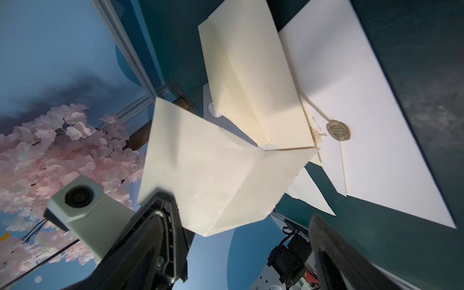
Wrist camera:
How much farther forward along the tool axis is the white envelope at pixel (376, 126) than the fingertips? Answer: 6.8 centimetres.
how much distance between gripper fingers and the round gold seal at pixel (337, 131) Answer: 14.8 centimetres.
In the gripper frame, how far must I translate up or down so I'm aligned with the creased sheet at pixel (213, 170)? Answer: 2.1 centimetres up.
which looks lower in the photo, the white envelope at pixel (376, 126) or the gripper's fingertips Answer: The gripper's fingertips.
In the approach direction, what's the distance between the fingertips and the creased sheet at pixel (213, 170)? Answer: 2.3 centimetres.
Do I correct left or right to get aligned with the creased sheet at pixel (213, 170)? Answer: Left.
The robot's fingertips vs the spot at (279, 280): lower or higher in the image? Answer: Higher.
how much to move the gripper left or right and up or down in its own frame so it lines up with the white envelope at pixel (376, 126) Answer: 12.4 centimetres to the right and 3.1 centimetres up.
